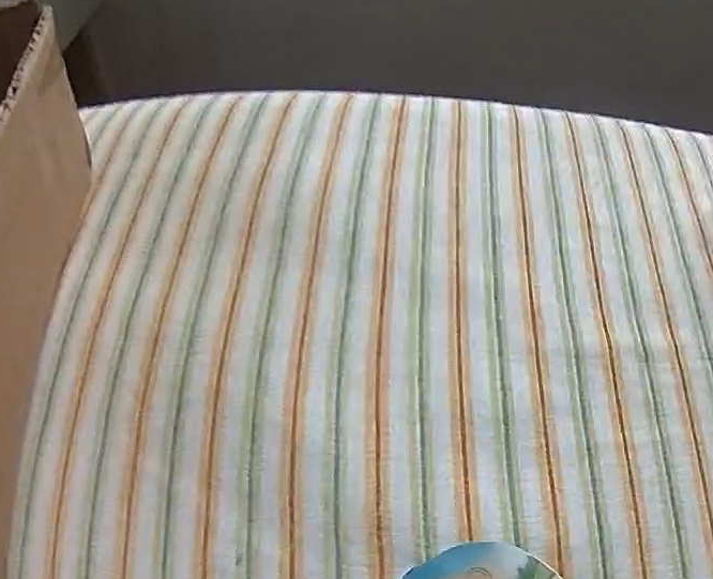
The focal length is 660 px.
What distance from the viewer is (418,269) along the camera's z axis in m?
0.19

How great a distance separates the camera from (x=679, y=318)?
17.6cm

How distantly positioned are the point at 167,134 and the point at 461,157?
4.26 inches

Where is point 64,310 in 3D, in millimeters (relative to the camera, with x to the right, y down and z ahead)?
(-90, 2, 189)

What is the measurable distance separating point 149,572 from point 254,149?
0.14 meters

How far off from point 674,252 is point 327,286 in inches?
4.28

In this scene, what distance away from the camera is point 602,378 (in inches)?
6.48

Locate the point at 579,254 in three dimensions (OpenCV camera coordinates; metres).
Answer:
(0.067, -0.012, 0.192)

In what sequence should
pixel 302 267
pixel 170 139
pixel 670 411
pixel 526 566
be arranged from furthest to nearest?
pixel 170 139 > pixel 302 267 > pixel 670 411 > pixel 526 566

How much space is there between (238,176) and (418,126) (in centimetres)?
6.4

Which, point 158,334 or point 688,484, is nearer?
point 688,484

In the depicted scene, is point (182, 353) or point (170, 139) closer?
point (182, 353)

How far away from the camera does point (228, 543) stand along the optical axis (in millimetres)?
144

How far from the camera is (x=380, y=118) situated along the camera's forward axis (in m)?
0.23

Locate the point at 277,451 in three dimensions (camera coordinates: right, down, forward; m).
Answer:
(-0.020, 0.039, 0.158)

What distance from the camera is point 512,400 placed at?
16.2 cm

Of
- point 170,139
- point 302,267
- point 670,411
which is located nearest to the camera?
point 670,411

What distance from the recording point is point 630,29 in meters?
0.56

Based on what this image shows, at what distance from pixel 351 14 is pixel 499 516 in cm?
56.2

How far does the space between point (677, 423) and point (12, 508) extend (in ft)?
0.59

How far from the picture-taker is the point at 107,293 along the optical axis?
0.628 ft

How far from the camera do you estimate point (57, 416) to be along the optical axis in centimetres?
16.7

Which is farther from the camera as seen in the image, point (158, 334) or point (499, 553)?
point (158, 334)
